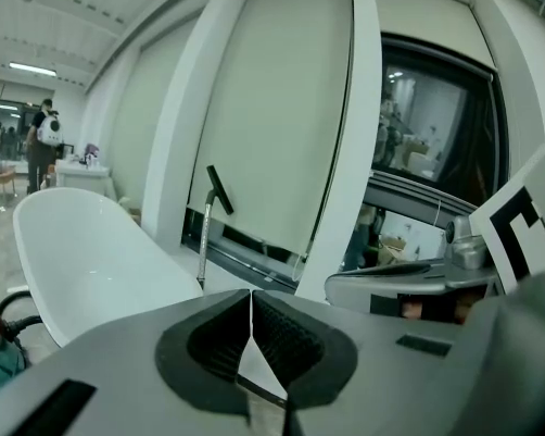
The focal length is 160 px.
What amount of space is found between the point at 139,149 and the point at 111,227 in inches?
29.23

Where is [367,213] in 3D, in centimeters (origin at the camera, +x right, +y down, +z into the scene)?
(44.0, -1.7, 72.1)

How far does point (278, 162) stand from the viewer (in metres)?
0.711

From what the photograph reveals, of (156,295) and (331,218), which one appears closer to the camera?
(331,218)

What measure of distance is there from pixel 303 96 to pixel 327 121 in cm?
16.9

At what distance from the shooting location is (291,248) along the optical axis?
721mm

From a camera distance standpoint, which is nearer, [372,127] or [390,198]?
[372,127]

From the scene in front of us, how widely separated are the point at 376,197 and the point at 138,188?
5.356ft

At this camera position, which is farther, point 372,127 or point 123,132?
point 123,132

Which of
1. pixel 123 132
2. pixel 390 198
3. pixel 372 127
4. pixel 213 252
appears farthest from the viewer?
pixel 123 132

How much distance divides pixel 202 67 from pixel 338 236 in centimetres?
111.0

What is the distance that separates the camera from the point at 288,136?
2.236 ft

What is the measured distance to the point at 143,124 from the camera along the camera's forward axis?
103.6cm

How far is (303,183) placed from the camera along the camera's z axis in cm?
68.2

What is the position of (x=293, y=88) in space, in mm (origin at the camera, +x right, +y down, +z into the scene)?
(116, -598, 644)

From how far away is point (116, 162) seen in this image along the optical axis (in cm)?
125.0

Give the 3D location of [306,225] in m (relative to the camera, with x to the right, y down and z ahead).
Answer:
(0.144, 0.032, 0.692)

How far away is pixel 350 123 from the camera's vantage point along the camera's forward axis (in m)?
0.414

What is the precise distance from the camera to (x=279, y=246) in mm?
744

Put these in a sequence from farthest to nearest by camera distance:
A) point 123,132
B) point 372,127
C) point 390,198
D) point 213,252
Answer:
point 123,132, point 213,252, point 390,198, point 372,127

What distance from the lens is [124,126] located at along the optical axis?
3.885ft

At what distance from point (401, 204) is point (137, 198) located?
1754 millimetres

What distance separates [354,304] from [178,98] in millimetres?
1084
